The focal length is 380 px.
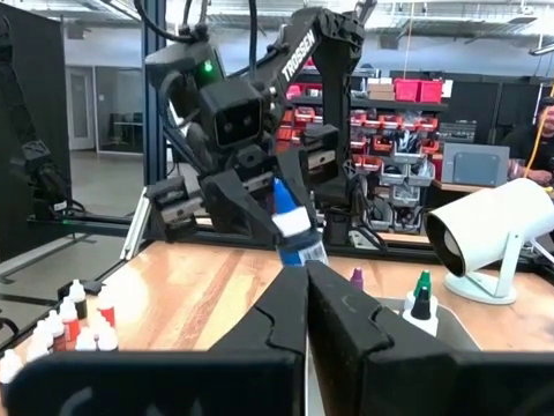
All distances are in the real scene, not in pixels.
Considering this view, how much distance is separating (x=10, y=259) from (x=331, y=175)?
9.261 ft

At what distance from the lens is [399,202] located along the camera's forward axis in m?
2.25

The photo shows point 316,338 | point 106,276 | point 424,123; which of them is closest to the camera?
point 316,338

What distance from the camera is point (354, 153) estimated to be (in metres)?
2.29

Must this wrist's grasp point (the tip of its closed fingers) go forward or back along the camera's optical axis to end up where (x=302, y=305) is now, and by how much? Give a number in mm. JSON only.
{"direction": "back", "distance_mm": 34}

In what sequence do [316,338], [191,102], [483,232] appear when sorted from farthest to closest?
[483,232]
[191,102]
[316,338]

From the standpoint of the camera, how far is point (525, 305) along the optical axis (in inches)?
22.14

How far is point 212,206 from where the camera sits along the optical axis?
12.23 inches

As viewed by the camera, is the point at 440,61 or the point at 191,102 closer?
the point at 191,102

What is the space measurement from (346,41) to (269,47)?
15.9 cm

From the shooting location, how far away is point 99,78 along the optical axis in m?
4.22

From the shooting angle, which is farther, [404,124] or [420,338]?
[404,124]

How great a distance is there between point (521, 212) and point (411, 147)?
1.75m

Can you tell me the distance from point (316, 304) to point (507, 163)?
93.32 inches

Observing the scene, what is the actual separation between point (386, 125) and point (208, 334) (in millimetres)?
1995

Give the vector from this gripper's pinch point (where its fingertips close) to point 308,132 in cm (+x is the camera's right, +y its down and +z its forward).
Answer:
(2.1, -8.8, 23.3)

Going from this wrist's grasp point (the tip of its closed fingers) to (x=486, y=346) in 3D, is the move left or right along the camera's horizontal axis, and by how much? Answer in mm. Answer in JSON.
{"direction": "right", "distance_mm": 245}

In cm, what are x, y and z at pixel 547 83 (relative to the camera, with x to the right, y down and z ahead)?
(302.5, -138.7, 421.6)

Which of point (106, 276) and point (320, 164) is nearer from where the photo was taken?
point (320, 164)

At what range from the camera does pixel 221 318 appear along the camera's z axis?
1.568 feet

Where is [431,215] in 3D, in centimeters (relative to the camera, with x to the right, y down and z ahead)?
(24.5, 1.2, 60.0)

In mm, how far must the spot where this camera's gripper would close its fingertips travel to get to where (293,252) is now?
164

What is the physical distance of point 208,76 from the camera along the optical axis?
341 mm

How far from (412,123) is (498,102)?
269.6 cm

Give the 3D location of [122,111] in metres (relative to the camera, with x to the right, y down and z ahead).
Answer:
(-1.787, -1.116, 4.280)

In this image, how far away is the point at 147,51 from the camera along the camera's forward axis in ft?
2.17

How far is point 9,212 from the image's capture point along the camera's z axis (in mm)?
2365
